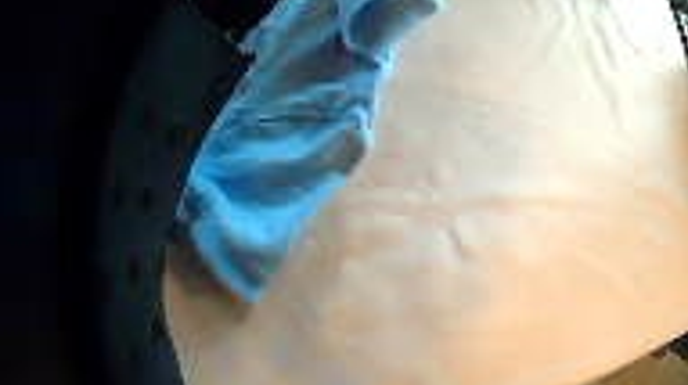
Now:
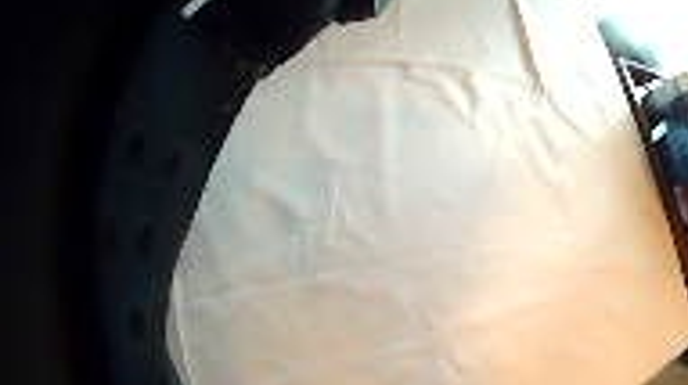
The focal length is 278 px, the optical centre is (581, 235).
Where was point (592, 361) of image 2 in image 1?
[622, 295]
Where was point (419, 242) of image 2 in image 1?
[448, 85]
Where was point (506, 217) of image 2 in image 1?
[553, 97]
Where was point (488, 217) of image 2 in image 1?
[534, 89]
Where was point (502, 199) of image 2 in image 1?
[552, 78]
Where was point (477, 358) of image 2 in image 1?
[487, 244]
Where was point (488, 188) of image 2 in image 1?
[539, 62]
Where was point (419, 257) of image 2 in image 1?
[444, 100]
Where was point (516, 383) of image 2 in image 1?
[531, 293]
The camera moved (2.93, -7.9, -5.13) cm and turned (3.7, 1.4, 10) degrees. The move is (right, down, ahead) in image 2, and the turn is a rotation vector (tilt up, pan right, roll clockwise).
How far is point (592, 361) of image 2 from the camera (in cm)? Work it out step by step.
Same point in image 1: (622, 295)
Lens distortion: too large to triangulate
Depth by eye ≈ 29.6 cm
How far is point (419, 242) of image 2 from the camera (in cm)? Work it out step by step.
Same point in image 1: (448, 85)
Lens distortion: too large to triangulate
Depth by eye ≈ 21.5 cm
